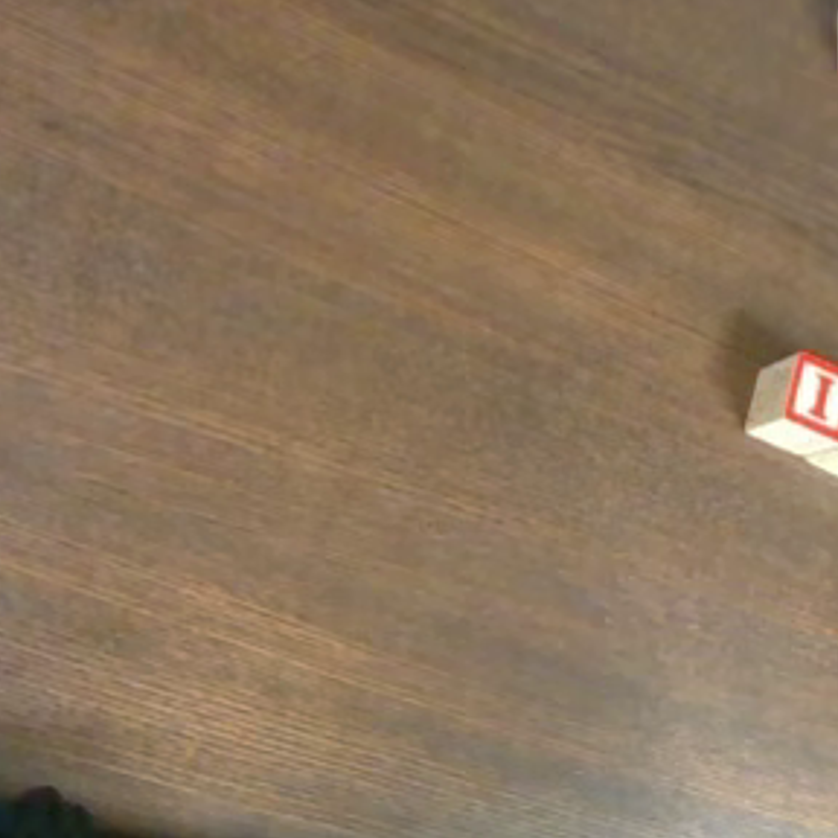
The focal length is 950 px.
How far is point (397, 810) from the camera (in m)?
0.335
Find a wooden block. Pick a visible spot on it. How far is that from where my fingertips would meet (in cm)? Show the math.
Where the fingertips would meet: pixel (552, 837), depth ≈ 9.5 cm
Wooden block: pixel (801, 388), depth ≈ 37.9 cm
Forward = object depth - fingertip depth = 37.9 - 9.5 = 28.4 cm
Right of the fingertips ≈ 9.7 cm
Down from the fingertips ≈ -8.0 cm
Total distance = √(forward² + right² + down²) = √(28.4² + 9.7² + (-8.0)²) = 31.1 cm
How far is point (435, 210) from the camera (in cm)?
36.4
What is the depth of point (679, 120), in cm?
40.7
